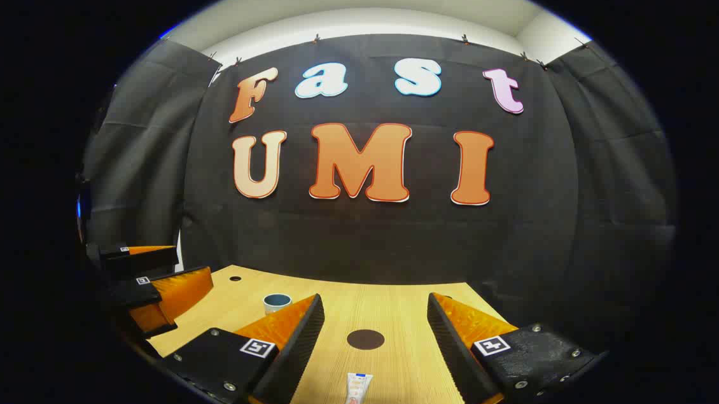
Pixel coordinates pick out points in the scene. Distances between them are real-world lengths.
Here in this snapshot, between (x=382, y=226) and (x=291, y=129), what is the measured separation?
0.535 meters

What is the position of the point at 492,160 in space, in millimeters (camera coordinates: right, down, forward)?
(463, -172, 590)

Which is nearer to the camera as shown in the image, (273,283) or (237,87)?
(273,283)

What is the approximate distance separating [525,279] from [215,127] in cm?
151.7

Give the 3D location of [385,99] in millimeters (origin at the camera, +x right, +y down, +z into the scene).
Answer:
(89, -422, 647)

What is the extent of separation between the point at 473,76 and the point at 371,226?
0.804 m

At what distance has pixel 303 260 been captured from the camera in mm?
758

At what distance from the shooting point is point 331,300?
56.6cm

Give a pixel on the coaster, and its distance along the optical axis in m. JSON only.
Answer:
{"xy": [366, 339], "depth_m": 0.365}

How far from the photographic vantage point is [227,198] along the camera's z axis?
784 mm

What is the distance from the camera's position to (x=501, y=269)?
61.2 centimetres

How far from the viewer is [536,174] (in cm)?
52.5

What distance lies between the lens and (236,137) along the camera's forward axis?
764mm

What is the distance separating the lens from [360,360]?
28.7 cm

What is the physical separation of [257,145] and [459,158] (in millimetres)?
779

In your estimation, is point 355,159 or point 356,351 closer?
point 356,351

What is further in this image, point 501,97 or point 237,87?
point 237,87

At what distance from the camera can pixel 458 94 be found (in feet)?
1.970
